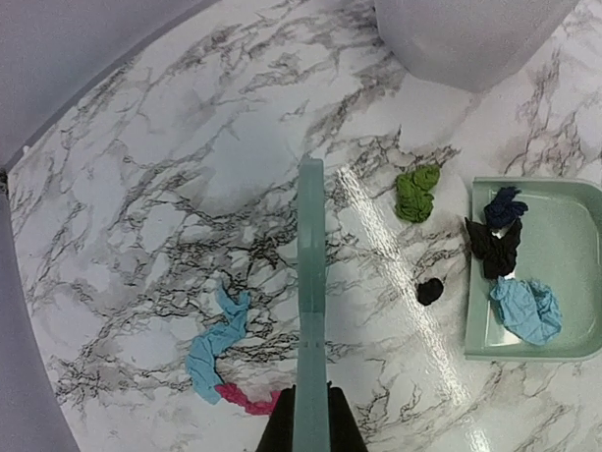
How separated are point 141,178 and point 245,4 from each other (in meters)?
0.24

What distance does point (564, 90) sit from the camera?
251mm

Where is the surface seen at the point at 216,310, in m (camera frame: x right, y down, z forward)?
(-0.077, 0.076, 0.287)

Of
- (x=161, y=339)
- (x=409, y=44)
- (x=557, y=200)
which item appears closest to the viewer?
(x=557, y=200)

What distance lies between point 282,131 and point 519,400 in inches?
13.03

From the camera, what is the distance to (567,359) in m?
0.17

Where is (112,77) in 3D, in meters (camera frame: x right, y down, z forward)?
(-0.254, -0.200, 0.366)

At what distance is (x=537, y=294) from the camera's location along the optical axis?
0.671ft

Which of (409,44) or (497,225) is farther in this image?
(409,44)

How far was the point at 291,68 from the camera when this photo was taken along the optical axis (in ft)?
1.02

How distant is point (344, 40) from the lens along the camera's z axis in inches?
12.03

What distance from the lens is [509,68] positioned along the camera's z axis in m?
0.23

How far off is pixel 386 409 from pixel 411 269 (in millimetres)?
122

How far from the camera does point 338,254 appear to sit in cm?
27.4

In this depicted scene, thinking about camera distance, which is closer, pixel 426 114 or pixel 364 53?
pixel 426 114

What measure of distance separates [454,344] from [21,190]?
588 mm

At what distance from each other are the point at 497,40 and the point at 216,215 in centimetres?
27.8

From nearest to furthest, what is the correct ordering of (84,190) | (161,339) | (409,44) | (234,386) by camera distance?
1. (409,44)
2. (234,386)
3. (161,339)
4. (84,190)

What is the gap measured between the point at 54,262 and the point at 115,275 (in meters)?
0.12

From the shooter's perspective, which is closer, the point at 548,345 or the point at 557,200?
the point at 548,345

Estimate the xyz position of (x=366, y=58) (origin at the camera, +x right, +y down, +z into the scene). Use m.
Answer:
(0.065, -0.167, 0.297)

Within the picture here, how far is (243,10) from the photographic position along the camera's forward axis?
0.34 meters

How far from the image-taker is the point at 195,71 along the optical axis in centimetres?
33.5
